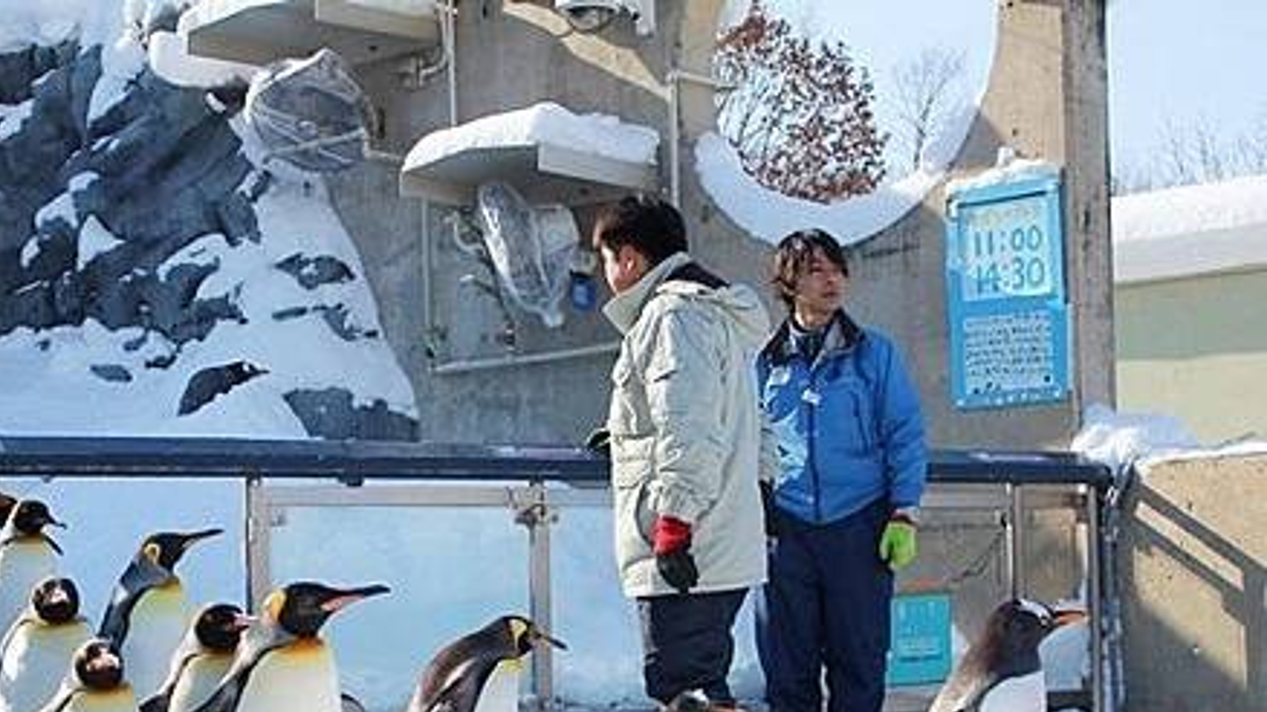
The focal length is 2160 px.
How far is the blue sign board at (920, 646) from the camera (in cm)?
645.3
